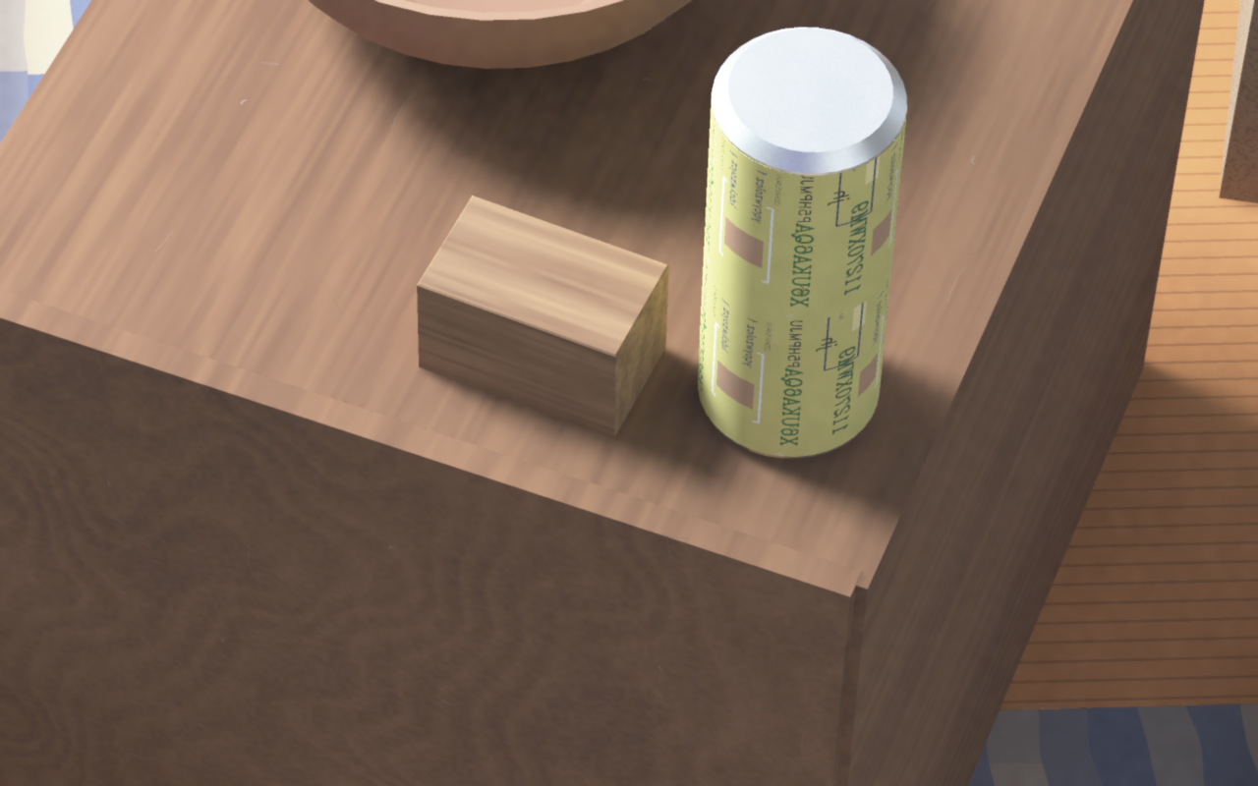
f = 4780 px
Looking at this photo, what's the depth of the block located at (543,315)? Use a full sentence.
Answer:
The picture puts the block located at (543,315) at a depth of 1.37 m.
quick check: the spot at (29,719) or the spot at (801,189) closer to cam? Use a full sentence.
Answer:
Depth-wise, of the spot at (29,719) and the spot at (801,189), the nearer is the spot at (801,189).
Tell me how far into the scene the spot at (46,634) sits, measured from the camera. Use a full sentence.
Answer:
Relative to the camera, the spot at (46,634) sits at a depth of 1.54 m.
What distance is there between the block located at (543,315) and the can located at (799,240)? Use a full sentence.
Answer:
A straight line from the block located at (543,315) to the can located at (799,240) would be 0.10 m long.
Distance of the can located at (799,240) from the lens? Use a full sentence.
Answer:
The distance between the lens and the can located at (799,240) is 1.30 m.
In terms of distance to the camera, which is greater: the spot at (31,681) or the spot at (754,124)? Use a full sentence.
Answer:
Of the pair the spot at (31,681) and the spot at (754,124), the one farther out is the spot at (31,681).
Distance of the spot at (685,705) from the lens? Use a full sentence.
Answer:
The range from the camera to the spot at (685,705) is 1.43 m.
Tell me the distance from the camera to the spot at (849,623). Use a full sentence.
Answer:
Measured from the camera, the spot at (849,623) is 1.37 m away.
